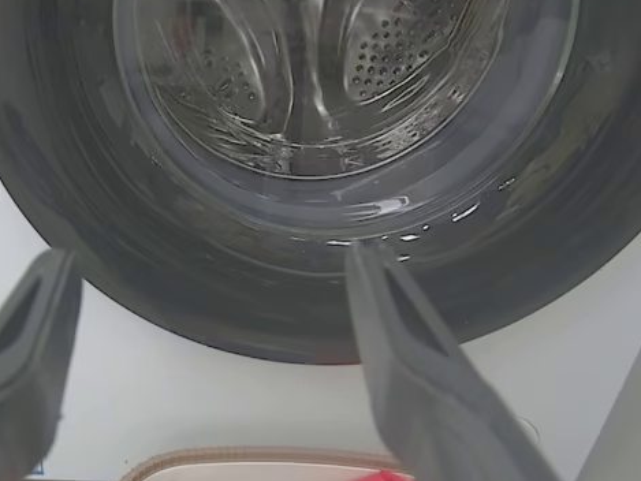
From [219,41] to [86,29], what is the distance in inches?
4.03

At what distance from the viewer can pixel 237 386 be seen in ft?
1.95

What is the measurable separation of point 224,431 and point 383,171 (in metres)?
0.28

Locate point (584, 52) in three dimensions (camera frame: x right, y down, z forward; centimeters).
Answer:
(17.0, -12.2, 45.0)

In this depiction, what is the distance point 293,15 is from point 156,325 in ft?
0.84

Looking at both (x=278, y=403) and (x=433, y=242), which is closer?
(x=433, y=242)

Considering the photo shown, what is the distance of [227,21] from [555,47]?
0.753 feet

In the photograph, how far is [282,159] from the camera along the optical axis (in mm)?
538

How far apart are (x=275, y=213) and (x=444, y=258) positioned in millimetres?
131

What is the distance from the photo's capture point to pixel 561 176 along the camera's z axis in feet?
1.58

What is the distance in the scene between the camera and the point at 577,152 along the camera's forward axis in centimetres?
47.4

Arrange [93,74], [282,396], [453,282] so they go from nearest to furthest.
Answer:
[93,74], [453,282], [282,396]

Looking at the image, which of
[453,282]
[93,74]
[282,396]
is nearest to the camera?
[93,74]

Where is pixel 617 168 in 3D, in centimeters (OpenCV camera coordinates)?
(19.8, -4.9, 47.2)

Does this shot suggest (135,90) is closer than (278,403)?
Yes

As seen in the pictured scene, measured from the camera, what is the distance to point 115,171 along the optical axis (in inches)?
17.75

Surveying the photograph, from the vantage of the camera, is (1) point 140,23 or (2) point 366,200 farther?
(2) point 366,200

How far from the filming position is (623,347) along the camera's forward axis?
617 mm

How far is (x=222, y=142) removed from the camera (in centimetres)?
51.9

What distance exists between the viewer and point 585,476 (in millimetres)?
781

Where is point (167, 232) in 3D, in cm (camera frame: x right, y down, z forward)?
(-11.1, -0.5, 47.3)

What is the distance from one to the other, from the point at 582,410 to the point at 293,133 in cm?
38.3

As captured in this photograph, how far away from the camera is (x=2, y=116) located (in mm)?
411
